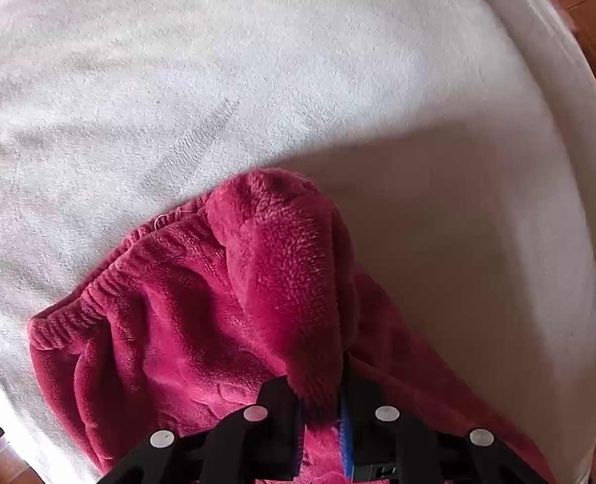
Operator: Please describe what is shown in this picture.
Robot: A black two-fingered gripper holds a plush, dark pink garment with a gathered elastic edge, which lies on a soft, whitish fabric surface.
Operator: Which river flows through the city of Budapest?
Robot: The Danube flows through Budapest.
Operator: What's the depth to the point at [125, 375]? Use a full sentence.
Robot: The point at [125, 375] lies at roughly 0.209 metres from the camera.
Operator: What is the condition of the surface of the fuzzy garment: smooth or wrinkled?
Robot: Wrinkled and bunched up
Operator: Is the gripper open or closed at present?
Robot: The gripper is nearly closed, with fabric pinched between its fingers.
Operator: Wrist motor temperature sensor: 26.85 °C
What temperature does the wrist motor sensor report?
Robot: 26.85 °C
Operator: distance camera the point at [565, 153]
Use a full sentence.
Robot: Measured from the camera, the point at [565, 153] is 0.259 metres away.
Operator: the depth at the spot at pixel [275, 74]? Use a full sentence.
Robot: Seen from the camera, the spot at pixel [275, 74] lies at a depth of 0.208 metres.
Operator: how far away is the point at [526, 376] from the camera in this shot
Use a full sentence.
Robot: As far as I can tell, the point at [526, 376] is 0.244 metres from the camera.
